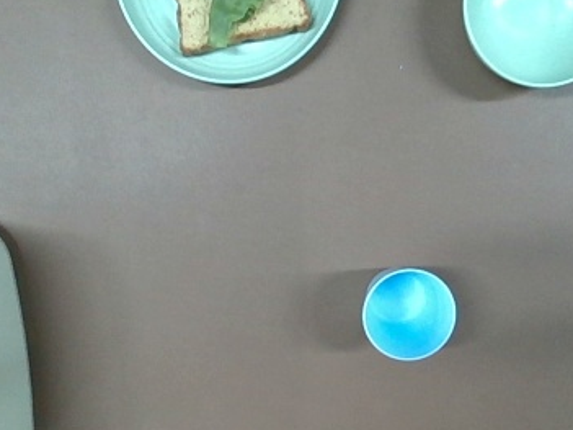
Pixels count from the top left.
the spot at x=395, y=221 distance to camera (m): 0.596
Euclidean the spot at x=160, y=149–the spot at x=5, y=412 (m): 0.275
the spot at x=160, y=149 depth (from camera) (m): 0.602
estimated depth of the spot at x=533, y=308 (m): 0.594
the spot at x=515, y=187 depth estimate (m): 0.589
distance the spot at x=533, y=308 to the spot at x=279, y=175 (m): 0.272
